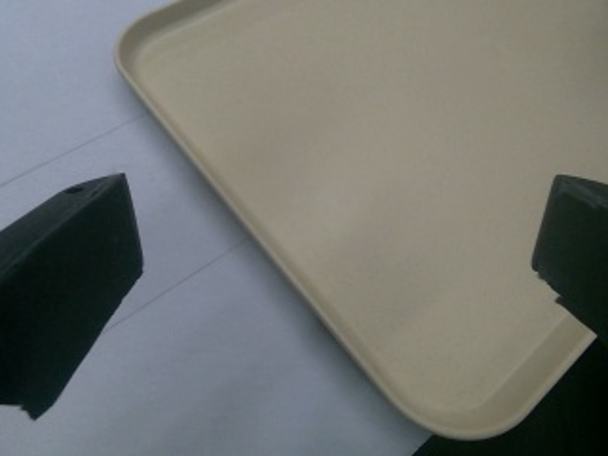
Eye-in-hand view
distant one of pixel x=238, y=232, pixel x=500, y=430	pixel x=238, y=232
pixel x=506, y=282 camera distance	18 centimetres
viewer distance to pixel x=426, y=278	18 centimetres
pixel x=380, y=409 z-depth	16 centimetres
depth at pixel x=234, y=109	21 centimetres
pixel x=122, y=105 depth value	21 centimetres
